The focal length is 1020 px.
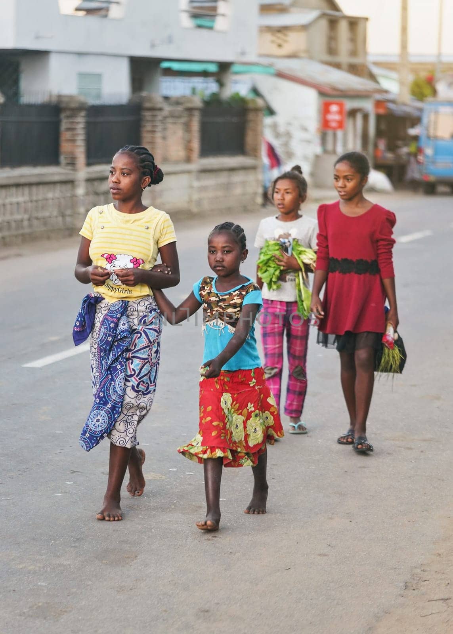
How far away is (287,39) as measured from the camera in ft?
135

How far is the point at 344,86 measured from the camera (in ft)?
120

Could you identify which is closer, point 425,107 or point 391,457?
point 391,457

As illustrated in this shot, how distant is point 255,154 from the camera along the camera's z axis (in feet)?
80.3

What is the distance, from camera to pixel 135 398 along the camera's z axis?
15.3 ft

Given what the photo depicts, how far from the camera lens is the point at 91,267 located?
4625 millimetres

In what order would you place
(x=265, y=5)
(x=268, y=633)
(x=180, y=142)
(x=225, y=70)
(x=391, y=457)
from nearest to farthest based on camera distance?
(x=268, y=633)
(x=391, y=457)
(x=180, y=142)
(x=225, y=70)
(x=265, y=5)

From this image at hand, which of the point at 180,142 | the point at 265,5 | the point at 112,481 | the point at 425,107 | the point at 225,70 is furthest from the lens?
the point at 265,5

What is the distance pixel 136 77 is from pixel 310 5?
22953 mm

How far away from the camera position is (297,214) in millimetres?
6309

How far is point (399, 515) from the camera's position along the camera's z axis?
484cm

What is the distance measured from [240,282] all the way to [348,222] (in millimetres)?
1330

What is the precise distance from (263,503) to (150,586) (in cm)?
106

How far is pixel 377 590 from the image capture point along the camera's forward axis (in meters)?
3.94

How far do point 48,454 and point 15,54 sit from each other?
16340 mm

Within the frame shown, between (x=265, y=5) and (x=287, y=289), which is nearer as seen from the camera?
(x=287, y=289)

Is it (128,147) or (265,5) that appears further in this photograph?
(265,5)

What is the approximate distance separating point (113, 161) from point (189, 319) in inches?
253

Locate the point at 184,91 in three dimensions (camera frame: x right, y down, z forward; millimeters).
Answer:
(-1121, -5954, 26953)

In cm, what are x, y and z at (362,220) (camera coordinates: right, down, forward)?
(77, -54, 576)

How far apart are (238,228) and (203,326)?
486 millimetres

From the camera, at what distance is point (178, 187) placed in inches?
833

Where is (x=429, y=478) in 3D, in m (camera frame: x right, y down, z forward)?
(1.09, 0.86, 5.45)
